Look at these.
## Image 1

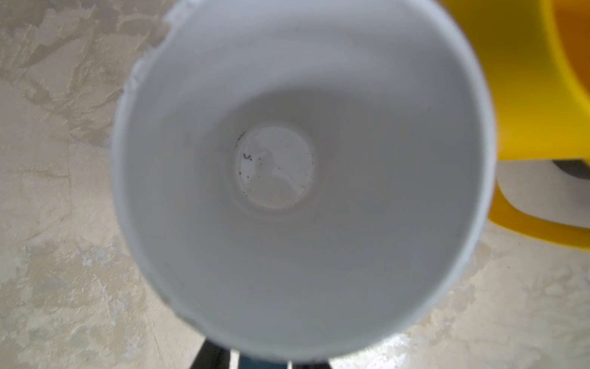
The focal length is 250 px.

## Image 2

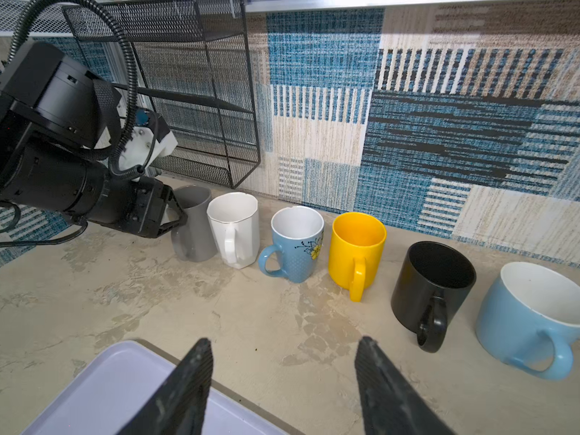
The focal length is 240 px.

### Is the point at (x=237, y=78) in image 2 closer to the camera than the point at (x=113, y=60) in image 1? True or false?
False

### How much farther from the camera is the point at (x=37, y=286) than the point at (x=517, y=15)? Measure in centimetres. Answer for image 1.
7.3 centimeters

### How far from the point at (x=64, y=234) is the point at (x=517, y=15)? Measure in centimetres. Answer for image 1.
21.5 centimeters

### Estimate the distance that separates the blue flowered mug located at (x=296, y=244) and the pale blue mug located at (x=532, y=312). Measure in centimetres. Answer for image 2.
27.0 centimeters

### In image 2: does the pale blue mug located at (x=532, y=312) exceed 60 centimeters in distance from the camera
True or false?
False

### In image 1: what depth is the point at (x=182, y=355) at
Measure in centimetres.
15.2 centimeters

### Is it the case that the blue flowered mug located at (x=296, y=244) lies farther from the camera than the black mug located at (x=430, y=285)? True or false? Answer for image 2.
True

